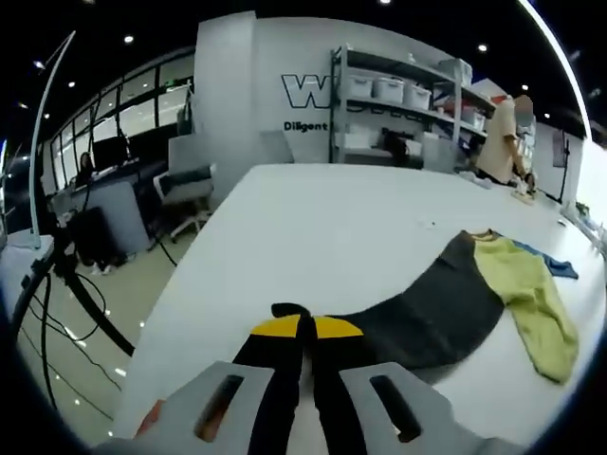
Q: Does the surface at column 274, row 153 fall at a range of less than 710mm from the camera?
A: no
Q: Is the distance from the camera to the surface at column 449, row 351 greater than the distance to the surface at column 229, row 229?
A: no
Q: Which is further into the scene, the surface at column 432, row 241 or the surface at column 430, row 340?
A: the surface at column 432, row 241
Q: Estimate the true distance between the surface at column 274, row 153 and the surface at column 432, row 241. No need to be exact.
A: 1647mm
Q: Looking at this photo, what's the depth of the surface at column 400, row 325? No need to be exact.
A: 174mm
